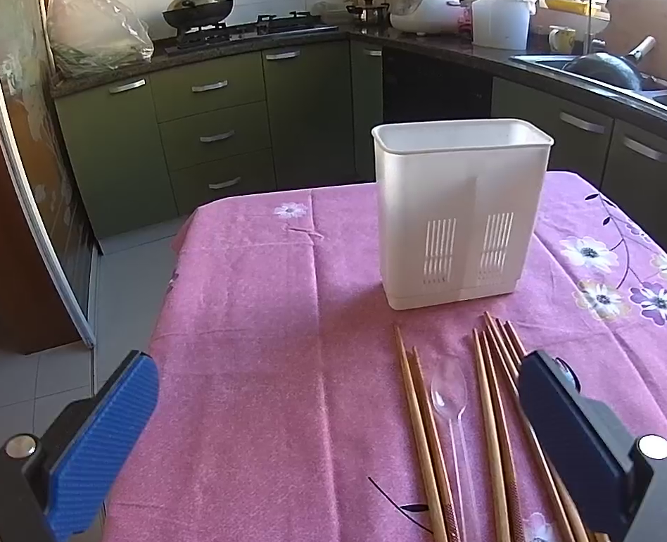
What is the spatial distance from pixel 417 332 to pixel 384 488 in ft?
0.496

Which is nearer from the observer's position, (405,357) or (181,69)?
(405,357)

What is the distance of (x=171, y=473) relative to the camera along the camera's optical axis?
0.269 metres

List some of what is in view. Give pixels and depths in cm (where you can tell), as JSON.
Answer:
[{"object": "clear plastic spoon", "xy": [449, 407]}, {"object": "wok", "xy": [196, 9], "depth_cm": 148.4}, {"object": "white slotted utensil holder", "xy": [461, 211], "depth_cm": 33.3}, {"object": "sliding glass door", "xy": [11, 91]}, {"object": "pink flowered tablecloth", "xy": [270, 407], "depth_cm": 31.7}]

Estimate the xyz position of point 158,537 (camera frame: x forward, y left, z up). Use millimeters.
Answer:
(228, 114, -177)

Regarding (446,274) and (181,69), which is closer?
(446,274)

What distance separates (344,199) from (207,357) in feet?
0.983

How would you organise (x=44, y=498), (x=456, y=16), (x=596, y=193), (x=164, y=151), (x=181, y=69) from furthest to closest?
(x=164, y=151), (x=181, y=69), (x=456, y=16), (x=596, y=193), (x=44, y=498)

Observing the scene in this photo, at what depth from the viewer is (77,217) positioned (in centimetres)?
154.6

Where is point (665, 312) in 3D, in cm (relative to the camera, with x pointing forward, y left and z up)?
(35.0, -34.3, -5.1)

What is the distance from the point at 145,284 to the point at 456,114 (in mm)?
1307

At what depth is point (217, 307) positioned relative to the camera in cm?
41.3

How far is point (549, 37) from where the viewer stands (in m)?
1.161

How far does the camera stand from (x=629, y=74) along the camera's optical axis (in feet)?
2.810

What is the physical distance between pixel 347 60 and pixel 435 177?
1664 millimetres

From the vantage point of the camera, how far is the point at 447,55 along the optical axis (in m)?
1.157

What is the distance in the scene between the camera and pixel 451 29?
4.599ft

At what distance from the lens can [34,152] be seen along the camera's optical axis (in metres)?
1.116
